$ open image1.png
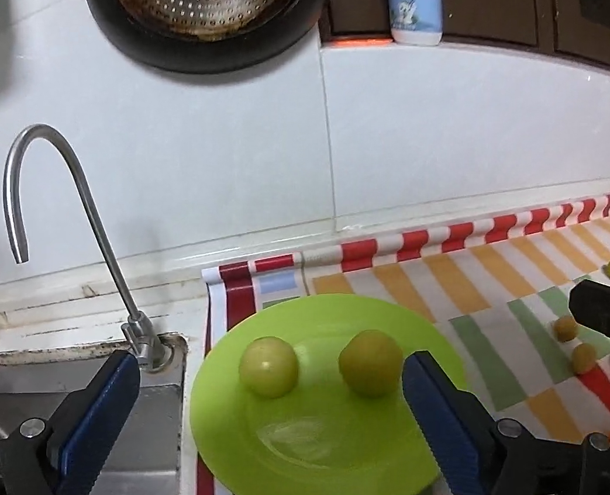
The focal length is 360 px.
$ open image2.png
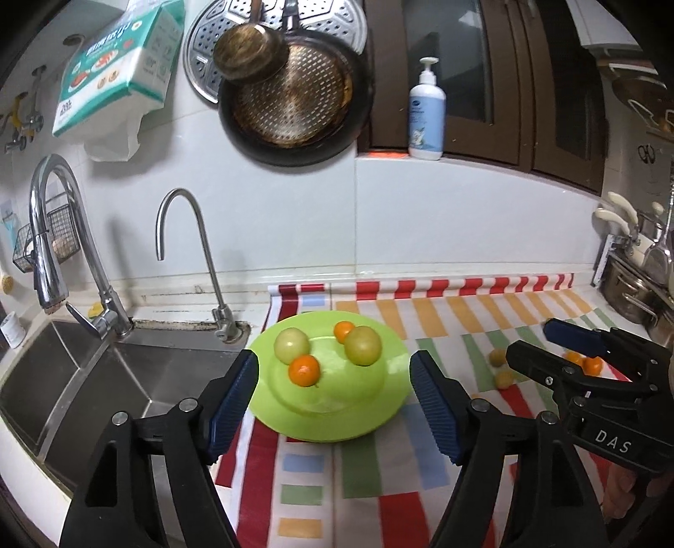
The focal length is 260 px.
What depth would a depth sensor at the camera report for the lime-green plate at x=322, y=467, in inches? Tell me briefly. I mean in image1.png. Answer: 8.6 inches from the camera.
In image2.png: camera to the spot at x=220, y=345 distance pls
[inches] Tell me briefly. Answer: It's roughly 15.8 inches from the lens.
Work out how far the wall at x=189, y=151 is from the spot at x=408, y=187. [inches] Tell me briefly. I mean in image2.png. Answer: It comes to 14.6 inches.
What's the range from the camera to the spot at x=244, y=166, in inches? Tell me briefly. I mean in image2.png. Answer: That's 14.3 inches.
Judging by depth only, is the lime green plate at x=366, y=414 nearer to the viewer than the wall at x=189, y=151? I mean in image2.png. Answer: Yes
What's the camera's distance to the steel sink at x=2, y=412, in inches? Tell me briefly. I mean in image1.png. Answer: Its depth is about 10.6 inches.
